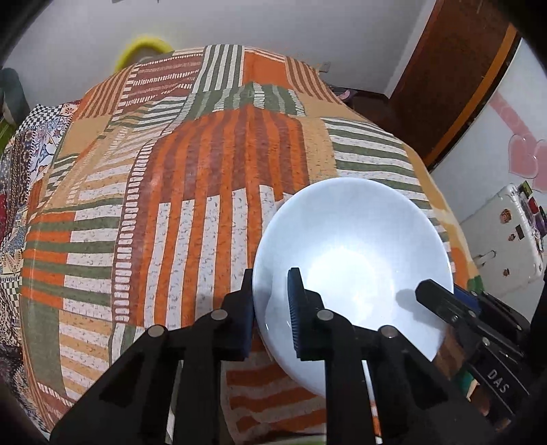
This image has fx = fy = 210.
[INFO] the spot at (225,131) minus the patchwork blanket @ (191,192) depth: 30 mm.
[INFO] the spot at (415,257) camera range: 137 mm.
[INFO] direct distance the spot at (415,257)–the spot at (160,154): 254 mm.
[INFO] depth at the spot at (359,156): 222 mm.
[INFO] far object the spot at (182,225) vs the spot at (160,154): The spot at (160,154).
[INFO] the spot at (301,137) depth value: 213 mm.
[INFO] the patchwork blanket @ (191,192) to the spot at (182,225) dist: 31 mm.
